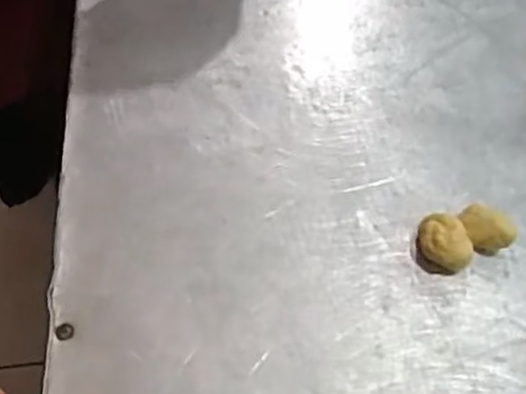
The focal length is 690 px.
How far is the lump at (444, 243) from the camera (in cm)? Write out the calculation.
Opposite edges: (444, 212), (444, 274)
True size ≈ 4.0 cm
Size in the image = 274 - 212 = 62 px
Distance = focal length · true size / size in the image = 690 · 4.0 / 62 = 44.5 cm
